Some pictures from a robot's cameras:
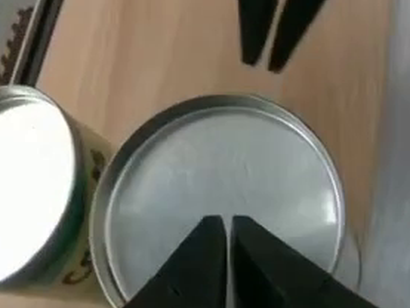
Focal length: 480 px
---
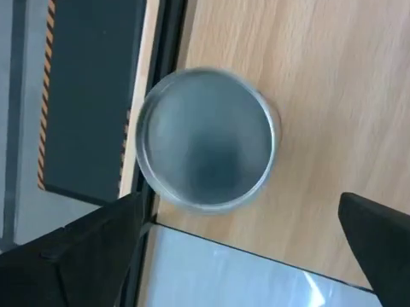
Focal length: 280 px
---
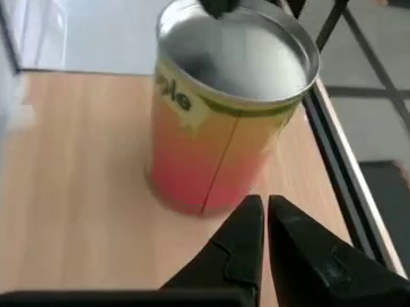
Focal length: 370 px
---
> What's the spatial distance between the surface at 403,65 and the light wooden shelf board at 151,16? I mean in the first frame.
I get 0.142 m.
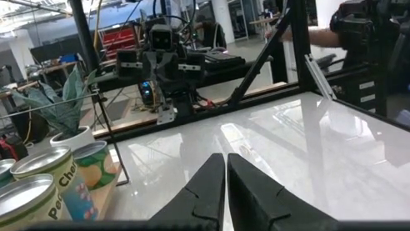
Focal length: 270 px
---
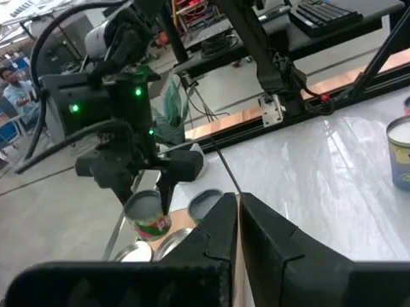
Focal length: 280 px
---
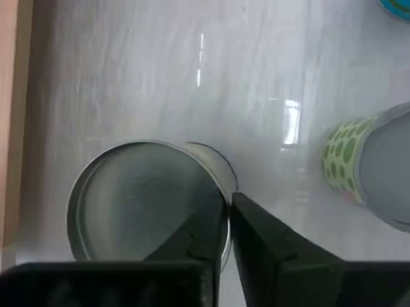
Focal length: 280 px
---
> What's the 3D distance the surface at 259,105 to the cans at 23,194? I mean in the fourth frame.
The distance is about 0.613 m.
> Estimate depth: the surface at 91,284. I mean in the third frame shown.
I'd say 0.181 m.
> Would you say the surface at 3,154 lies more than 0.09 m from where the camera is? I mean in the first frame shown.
Yes.
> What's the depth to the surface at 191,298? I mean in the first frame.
It's about 0.067 m away.
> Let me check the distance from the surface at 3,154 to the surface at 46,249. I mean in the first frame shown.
~0.036 m
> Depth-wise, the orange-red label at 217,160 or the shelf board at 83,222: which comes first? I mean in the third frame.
The orange-red label, I think.
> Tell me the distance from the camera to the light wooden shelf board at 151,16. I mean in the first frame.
0.275 m or so.
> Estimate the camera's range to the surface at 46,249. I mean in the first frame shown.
The depth is 0.135 m.
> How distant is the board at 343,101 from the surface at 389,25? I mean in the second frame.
0.058 m or so.
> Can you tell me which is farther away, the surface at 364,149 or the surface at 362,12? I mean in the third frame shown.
The farther one is the surface at 362,12.
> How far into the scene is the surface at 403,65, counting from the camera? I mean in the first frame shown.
That's 0.266 m.
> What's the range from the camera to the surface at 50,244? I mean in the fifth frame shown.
Maybe 2.546 m.
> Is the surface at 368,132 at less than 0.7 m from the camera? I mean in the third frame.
No.
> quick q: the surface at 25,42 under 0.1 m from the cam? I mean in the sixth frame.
No.
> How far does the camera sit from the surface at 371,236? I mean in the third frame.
0.250 m or so.
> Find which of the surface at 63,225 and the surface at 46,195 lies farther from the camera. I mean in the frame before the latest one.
Probably the surface at 46,195.
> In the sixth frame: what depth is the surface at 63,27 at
0.204 m from the camera.
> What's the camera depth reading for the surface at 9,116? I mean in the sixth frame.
About 0.168 m.
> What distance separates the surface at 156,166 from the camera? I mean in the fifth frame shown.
The camera is 0.391 m from the surface at 156,166.
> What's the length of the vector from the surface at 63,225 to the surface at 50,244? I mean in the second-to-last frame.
My estimate is 0.214 m.
